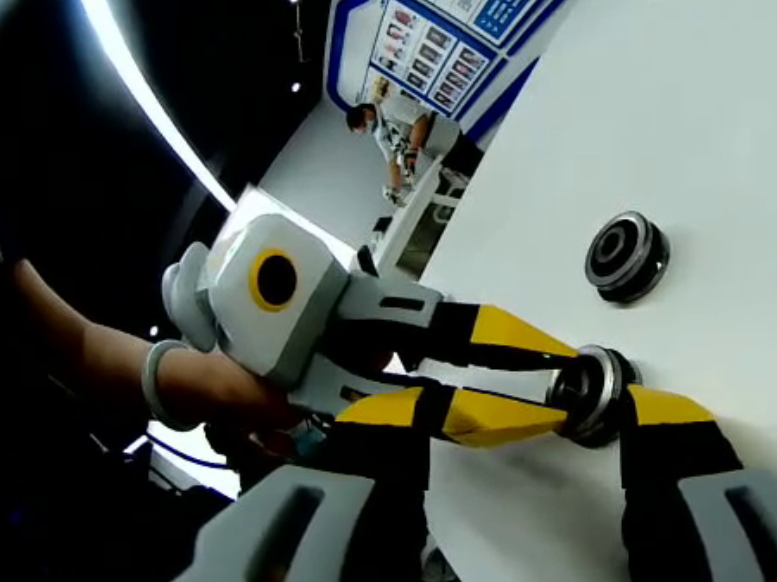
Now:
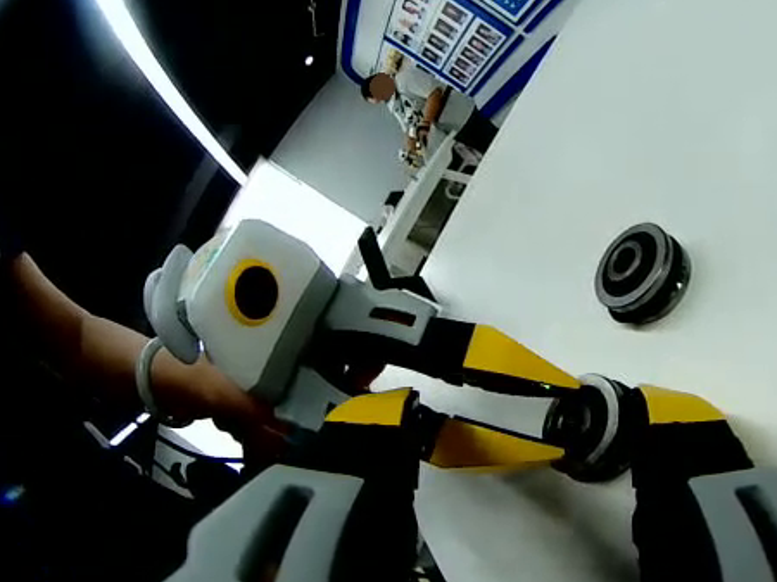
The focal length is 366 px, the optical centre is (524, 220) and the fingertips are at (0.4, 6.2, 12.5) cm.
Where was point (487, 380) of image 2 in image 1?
[492, 356]
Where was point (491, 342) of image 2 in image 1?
[495, 319]
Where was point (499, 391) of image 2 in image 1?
[503, 368]
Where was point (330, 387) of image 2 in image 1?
[343, 372]
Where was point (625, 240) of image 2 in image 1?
[611, 227]
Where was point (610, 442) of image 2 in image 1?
[606, 404]
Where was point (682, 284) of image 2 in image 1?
[662, 263]
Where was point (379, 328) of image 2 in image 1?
[389, 315]
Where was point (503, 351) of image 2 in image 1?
[507, 326]
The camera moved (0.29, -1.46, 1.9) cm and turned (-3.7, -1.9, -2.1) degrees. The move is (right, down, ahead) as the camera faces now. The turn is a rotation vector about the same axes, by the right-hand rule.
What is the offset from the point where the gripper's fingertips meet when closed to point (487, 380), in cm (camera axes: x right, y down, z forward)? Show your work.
Match in image 1: (492, 356)
Lens distortion: small
Corrected for the turn = (492, 356) rotated by (3.7, 1.9, 2.1) degrees = (500, 328)
Disparity in y = 328 - 380 = -52 px
Pixels from centre = 328 - 220 = 108 px
Depth = (focal length × move down - pixels from centre × move ahead) / disparity = (366 × (-1.46) - 108 × 1.9) / (-52) = (-534.36 - 205.2) / (-52) = -739.56 / (-52) = 14.2 cm
Right of the camera ≈ -1.6 cm
Down from the camera ≈ 6.7 cm
Offset = (right, down, depth) - fingertips = (-1.6, 6.7, 14.2) - (0.4, 6.2, 12.5) = (-2.0, 0.5, 1.7) cm
Is that point where the fingertips would close? no
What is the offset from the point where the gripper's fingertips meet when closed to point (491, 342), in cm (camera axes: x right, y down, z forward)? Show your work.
Match in image 1: (495, 319)
Lens distortion: small
Corrected for the turn = (495, 319) rotated by (3.7, 1.9, 2.1) degrees = (504, 293)
Disparity in y = 293 - 342 = -49 px
Pixels from centre = 293 - 220 = 73 px
Depth = (focal length × move down - pixels from centre × move ahead) / disparity = (366 × (-1.46) - 73 × 1.9) / (-49) = (-534.36 - 138.7) / (-49) = -673.06 / (-49) = 13.7 cm
Right of the camera ≈ -1.3 cm
Down from the camera ≈ 4.8 cm
Offset = (right, down, depth) - fingertips = (-1.3, 4.8, 13.7) - (0.4, 6.2, 12.5) = (-1.7, -1.4, 1.2) cm
Is that point where the fingertips would close? maybe
